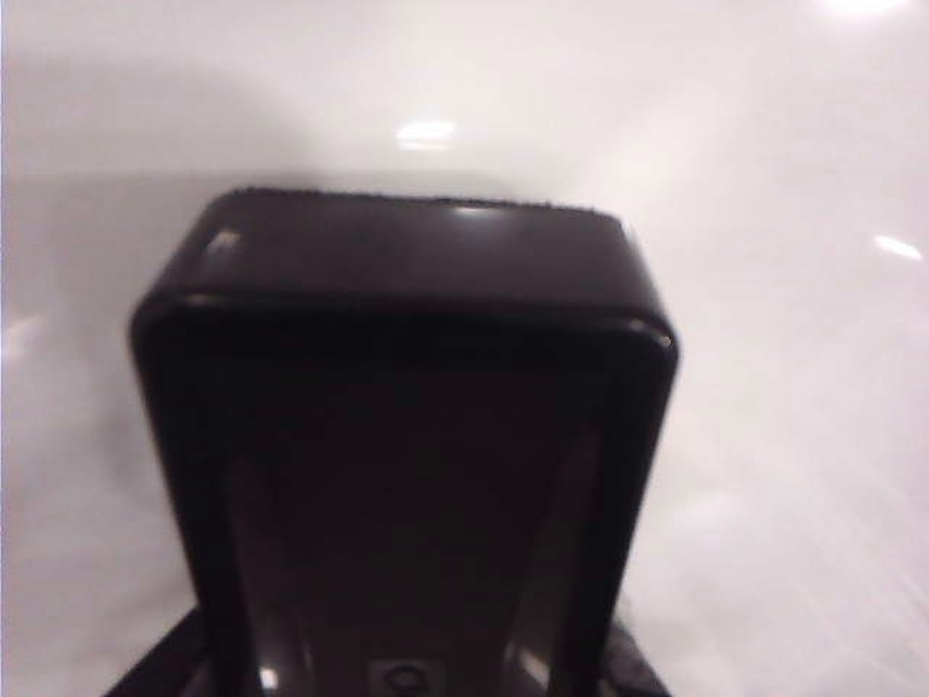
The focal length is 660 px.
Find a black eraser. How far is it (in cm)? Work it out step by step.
Position in the image: (408, 450)
Endpoints: (155, 440), (651, 462)
Span in pixels = √((651 - 155)² + (462 - 440)²) = 496 px
Physical span ≈ 5.1 cm
Depth = focal length · physical span / span in pixels = 660 · 5.1 / 496 = 6.8 cm
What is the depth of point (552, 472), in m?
0.07
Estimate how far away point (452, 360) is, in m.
0.06
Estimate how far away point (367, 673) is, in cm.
8.4
